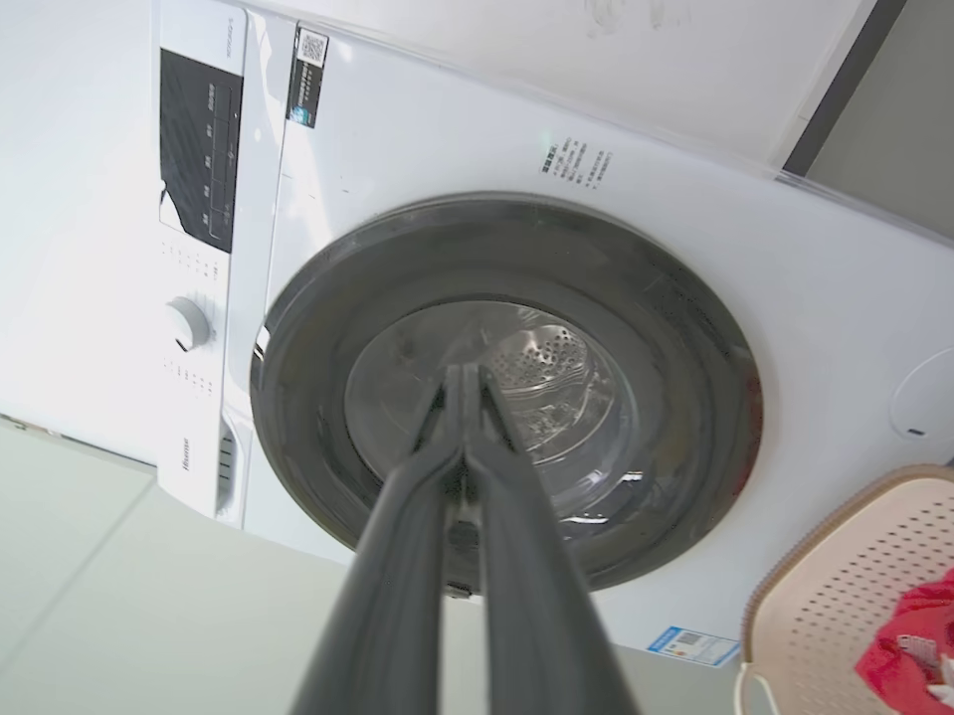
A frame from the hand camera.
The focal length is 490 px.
From the camera's point of view, which is nearer: the dark control panel or the white knob?
(A) the dark control panel (B) the white knob
(A)
Give me a length estimate for the dark control panel.
(A) 9 cm (B) 15 cm
(B)
Distance between the white knob and the dark control panel please
(A) 11 cm (B) 17 cm (C) 26 cm
(B)
